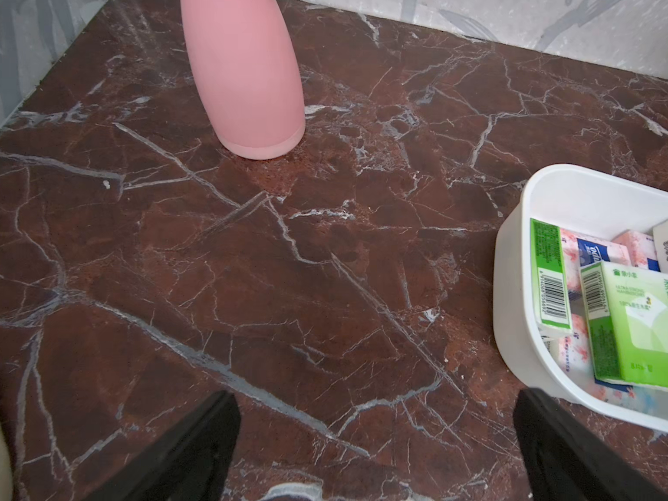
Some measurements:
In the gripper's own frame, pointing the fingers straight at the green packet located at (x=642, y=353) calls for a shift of 16.6 cm right and 5.4 cm down.
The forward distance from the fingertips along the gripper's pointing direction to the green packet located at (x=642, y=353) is 7.0 cm.
